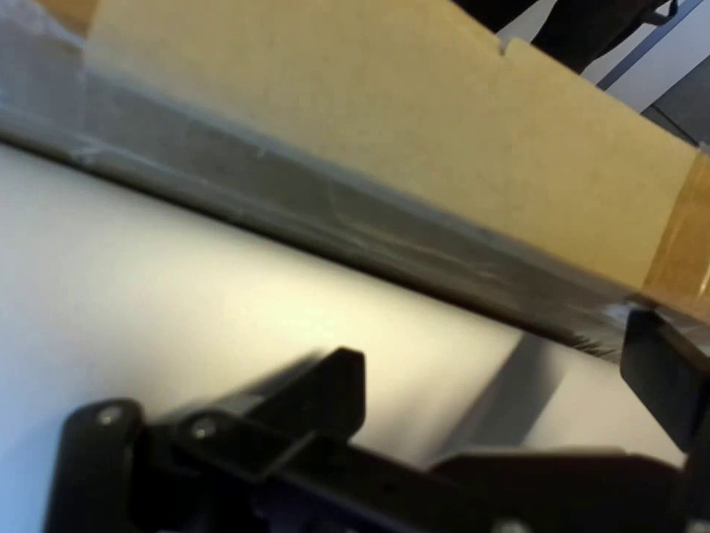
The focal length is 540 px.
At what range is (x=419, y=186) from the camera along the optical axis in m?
0.12

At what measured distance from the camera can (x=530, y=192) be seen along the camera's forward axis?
13.1cm

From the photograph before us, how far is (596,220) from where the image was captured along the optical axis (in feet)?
0.45

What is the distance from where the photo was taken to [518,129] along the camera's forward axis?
129 mm

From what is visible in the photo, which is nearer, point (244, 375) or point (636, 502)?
point (636, 502)

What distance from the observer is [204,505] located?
90mm

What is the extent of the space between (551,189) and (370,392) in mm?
75

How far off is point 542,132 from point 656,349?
0.207ft

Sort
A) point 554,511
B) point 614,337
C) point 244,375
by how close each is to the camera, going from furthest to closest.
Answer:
point 614,337 > point 244,375 > point 554,511

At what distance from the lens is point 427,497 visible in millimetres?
76

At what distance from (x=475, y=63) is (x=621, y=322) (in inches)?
3.65

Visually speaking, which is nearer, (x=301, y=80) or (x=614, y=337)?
(x=301, y=80)

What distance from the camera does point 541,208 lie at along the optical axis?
13.2cm

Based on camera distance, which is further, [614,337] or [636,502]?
[614,337]

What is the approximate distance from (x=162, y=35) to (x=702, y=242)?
0.475 ft

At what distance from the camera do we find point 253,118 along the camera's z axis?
112 millimetres

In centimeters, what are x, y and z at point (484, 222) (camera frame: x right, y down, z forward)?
(3.1, -1.0, 12.8)

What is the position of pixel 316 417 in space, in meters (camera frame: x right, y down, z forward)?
(-0.007, 0.027, 0.097)

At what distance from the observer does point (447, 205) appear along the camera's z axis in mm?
125

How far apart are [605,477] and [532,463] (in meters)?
0.01

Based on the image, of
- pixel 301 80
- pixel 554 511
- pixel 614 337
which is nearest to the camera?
pixel 554 511

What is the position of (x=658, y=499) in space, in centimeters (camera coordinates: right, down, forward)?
(4.7, 3.6, 8.3)

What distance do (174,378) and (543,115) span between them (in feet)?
0.36
